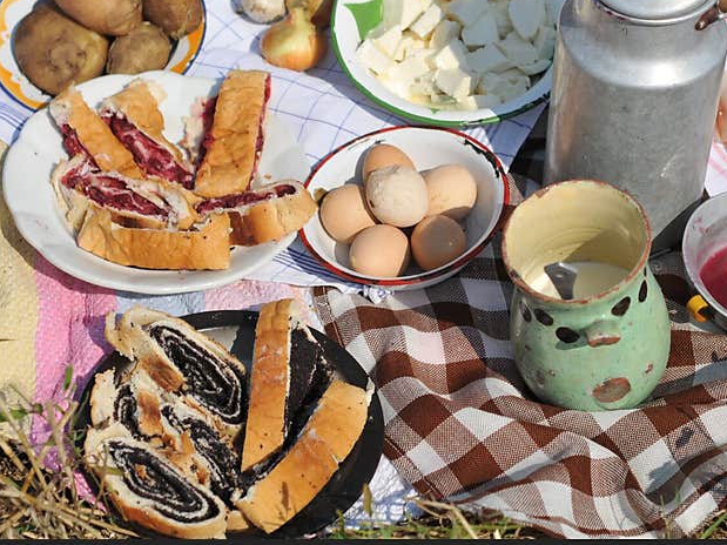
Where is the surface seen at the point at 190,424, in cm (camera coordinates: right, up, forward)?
(-25, -22, 165)

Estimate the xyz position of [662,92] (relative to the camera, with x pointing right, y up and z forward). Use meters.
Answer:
(0.45, 0.27, 1.63)

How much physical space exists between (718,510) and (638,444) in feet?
0.51

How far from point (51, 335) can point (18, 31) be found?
0.68 m

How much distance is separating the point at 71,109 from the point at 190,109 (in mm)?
221

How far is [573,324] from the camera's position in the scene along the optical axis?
1.56 meters

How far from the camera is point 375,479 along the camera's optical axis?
1.67 metres

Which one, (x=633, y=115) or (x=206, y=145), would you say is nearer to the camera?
(x=633, y=115)

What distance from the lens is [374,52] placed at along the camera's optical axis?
2.09 metres

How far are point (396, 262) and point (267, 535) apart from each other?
50 centimetres

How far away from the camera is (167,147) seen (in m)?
1.99

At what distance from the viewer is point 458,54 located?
207 cm

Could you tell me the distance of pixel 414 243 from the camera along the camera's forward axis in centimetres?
185

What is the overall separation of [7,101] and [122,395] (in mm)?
800

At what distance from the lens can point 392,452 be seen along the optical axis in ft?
5.51

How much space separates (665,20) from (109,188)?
0.97m

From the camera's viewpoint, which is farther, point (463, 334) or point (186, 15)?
point (186, 15)

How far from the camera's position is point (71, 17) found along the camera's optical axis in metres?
2.17

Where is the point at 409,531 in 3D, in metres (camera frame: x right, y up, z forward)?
(0.07, -0.37, 1.61)

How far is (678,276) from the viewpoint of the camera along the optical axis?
187 cm

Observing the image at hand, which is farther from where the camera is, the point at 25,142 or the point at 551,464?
the point at 25,142
